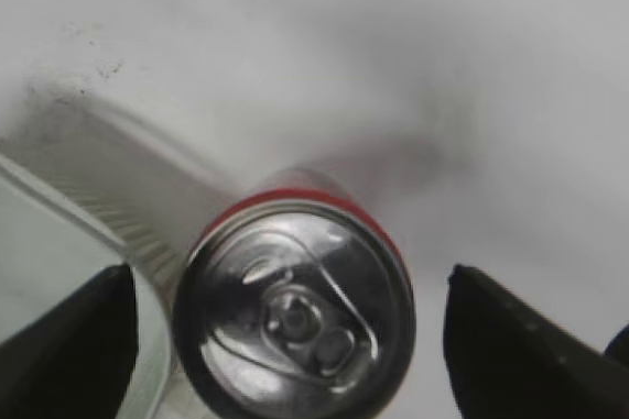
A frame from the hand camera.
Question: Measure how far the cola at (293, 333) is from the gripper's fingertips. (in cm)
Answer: The Euclidean distance from the gripper fingertips to the cola at (293, 333) is 1.2cm.

